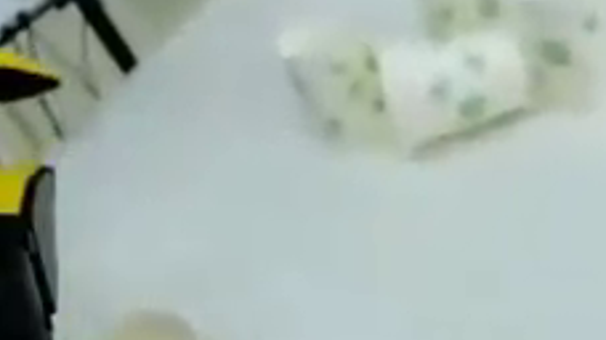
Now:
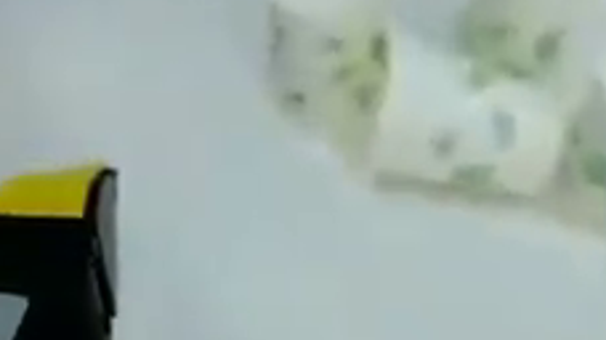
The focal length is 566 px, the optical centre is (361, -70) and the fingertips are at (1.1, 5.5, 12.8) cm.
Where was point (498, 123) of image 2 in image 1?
[471, 62]
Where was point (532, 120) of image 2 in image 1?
[495, 50]
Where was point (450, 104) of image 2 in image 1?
[429, 62]
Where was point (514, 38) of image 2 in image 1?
[460, 9]
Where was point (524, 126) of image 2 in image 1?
[491, 55]
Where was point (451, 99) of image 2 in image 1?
[428, 59]
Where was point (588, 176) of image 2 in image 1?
[548, 60]
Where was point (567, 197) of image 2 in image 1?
[546, 88]
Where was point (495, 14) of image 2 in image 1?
[440, 0]
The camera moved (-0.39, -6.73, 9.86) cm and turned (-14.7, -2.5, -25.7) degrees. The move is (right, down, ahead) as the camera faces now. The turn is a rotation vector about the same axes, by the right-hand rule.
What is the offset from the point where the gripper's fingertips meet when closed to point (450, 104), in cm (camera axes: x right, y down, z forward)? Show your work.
Same point in image 1: (429, 62)
Lens distortion: small
With the camera's turn undone = (429, 62) rotated by (14.7, 2.5, 25.7) degrees = (420, -59)
Disparity in y = -59 − 104 = -163 px
Pixels from centre = -59 − (-70) = 11 px
Depth = (focal length × move down − pixels from centre × move ahead) / disparity = (566 × (-6.73) − 11 × 9.86) / (-163) = (-3809.18 − 108.46) / (-163) = -3917.64 / (-163) = 24.0 cm
Right of the camera ≈ 3.9 cm
Down from the camera ≈ 7.7 cm
From the fingertips = (right, down, depth) − fingertips = (3.9, 7.7, 24.0) − (1.1, 5.5, 12.8) = (2.8, 2.2, 11.2) cm
Between the fingers? no
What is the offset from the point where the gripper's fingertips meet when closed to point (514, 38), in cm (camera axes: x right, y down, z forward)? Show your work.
Same point in image 1: (460, 9)
Lens distortion: small
With the camera's turn undone = (460, 9) rotated by (14.7, 2.5, 25.7) degrees = (472, -92)
Disparity in y = -92 − 38 = -130 px
Pixels from centre = -92 − (-70) = -22 px
Depth = (focal length × move down − pixels from centre × move ahead) / disparity = (566 × (-6.73) − (-22) × 9.86) / (-130) = (-3809.18 − (-216.92)) / (-130) = -3592.26 / (-130) = 27.6 cm
Right of the camera ≈ 7.7 cm
Down from the camera ≈ 5.5 cm
From the fingertips = (right, down, depth) − fingertips = (7.7, 5.5, 27.6) − (1.1, 5.5, 12.8) = (6.6, 0.0, 14.8) cm
Between the fingers? no
